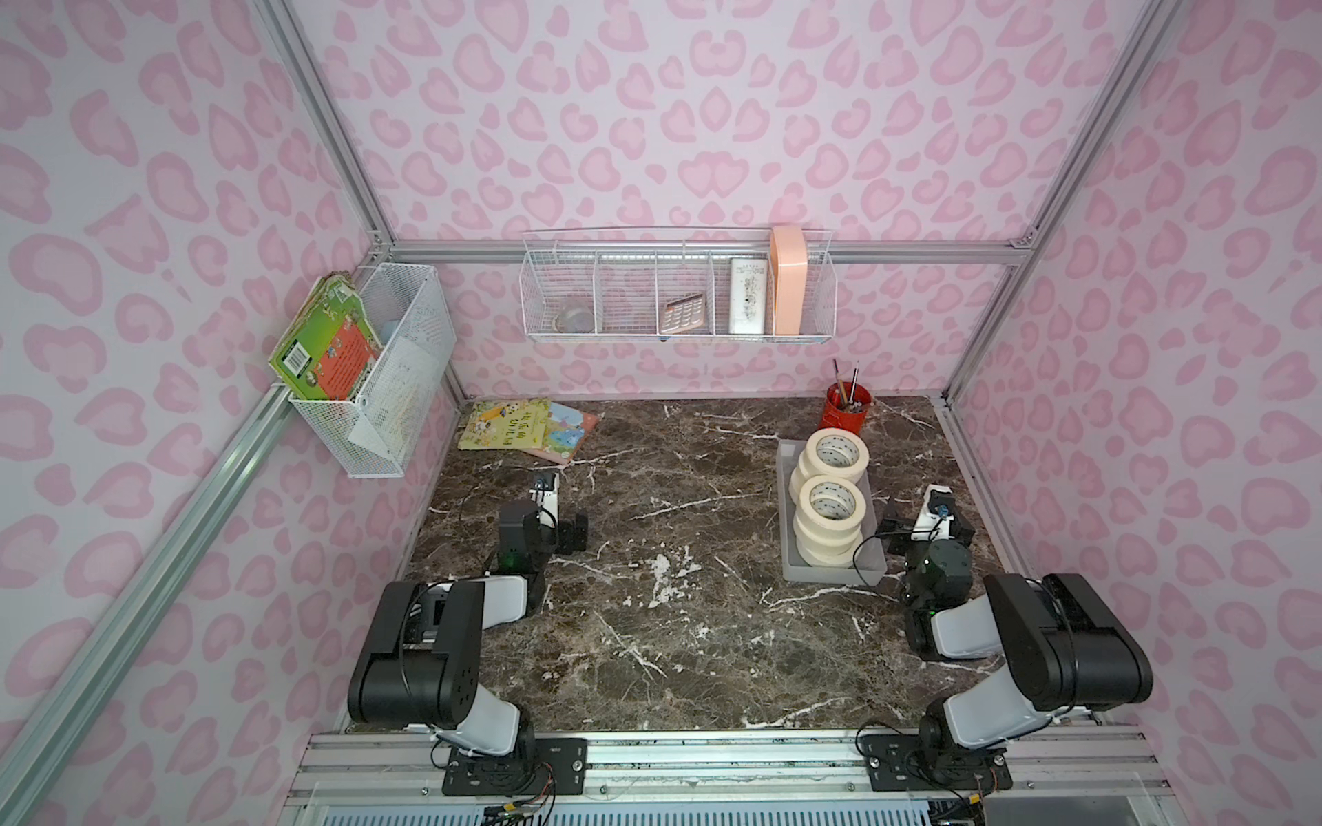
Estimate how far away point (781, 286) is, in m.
0.85
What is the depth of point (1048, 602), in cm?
54.1
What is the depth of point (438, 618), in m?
0.52
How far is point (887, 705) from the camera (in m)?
0.81
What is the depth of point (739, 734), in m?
0.78
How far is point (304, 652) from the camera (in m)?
0.77
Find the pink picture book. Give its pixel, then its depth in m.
(567, 428), 1.162 m
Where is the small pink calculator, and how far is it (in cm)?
(685, 314), 95.8 cm
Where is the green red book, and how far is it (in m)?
(332, 345), 0.736 m
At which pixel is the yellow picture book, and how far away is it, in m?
(494, 424), 1.184 m
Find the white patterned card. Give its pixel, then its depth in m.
(748, 314), 0.954 m
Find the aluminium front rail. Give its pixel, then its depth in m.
(625, 781), 0.738 m
